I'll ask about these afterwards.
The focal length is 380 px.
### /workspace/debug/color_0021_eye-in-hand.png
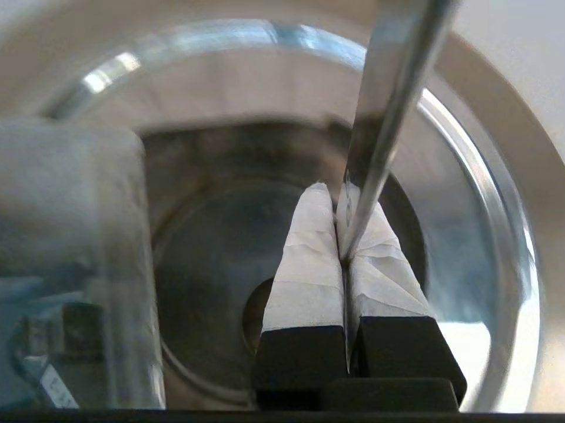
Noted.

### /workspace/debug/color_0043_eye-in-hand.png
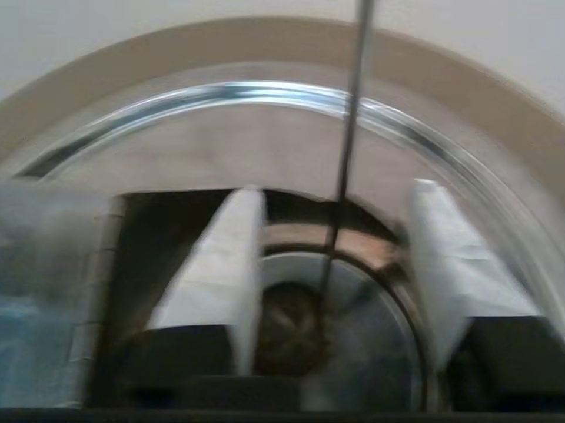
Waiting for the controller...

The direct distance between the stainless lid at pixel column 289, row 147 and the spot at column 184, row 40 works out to 8 centimeters.
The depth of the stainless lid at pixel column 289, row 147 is 15 centimeters.
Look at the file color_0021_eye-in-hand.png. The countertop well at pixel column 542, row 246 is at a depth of 17 centimeters.
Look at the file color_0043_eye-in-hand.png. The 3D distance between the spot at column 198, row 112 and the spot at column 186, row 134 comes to 1 centimeter.
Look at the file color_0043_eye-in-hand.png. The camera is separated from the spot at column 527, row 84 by 14 centimeters.
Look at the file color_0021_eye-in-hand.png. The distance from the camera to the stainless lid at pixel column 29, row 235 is 16 centimeters.
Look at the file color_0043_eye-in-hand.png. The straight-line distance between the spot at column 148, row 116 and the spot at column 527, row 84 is 15 centimeters.
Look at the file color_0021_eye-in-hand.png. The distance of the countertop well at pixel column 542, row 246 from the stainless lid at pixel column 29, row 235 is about 22 centimeters.
